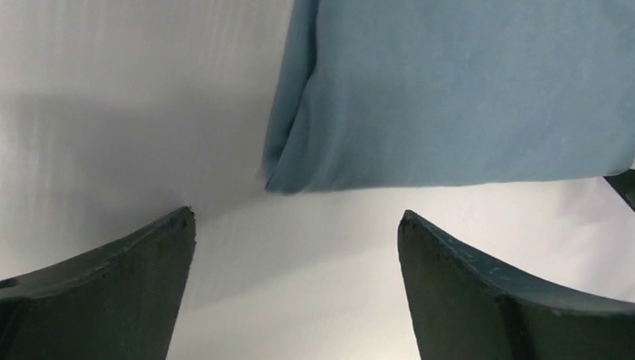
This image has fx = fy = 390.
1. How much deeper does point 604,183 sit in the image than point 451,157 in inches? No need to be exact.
Looks like 5 in.
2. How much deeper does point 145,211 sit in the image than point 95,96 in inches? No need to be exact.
Looks like 1 in.
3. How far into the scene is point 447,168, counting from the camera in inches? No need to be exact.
Its depth is about 9 in.
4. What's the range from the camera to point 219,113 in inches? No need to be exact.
5 in, roughly.
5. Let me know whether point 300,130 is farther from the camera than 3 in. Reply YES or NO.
YES
